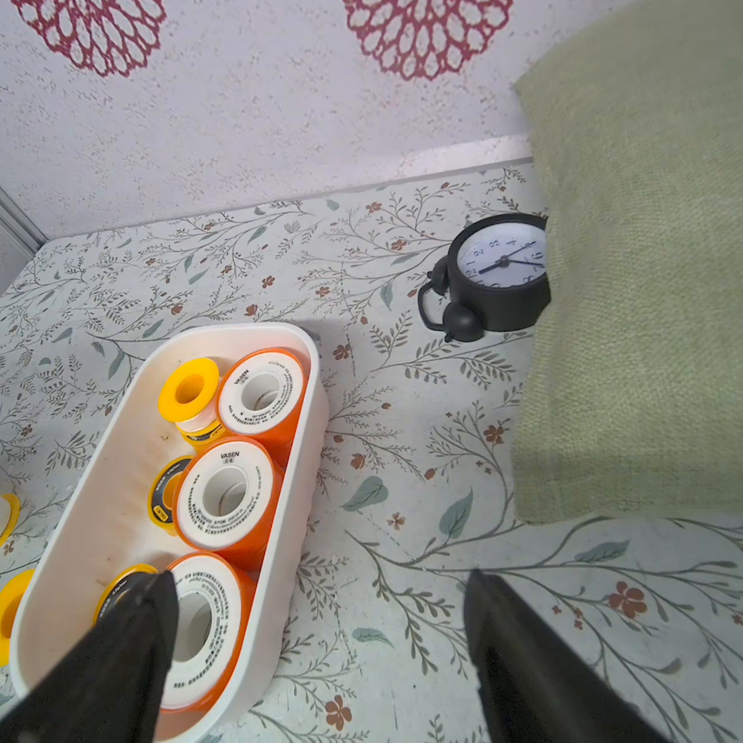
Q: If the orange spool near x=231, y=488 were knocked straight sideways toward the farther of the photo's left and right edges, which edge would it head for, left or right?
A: Right
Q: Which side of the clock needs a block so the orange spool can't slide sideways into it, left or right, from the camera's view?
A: Left
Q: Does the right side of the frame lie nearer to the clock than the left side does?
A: Yes
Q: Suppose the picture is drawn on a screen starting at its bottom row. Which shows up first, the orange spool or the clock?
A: The orange spool
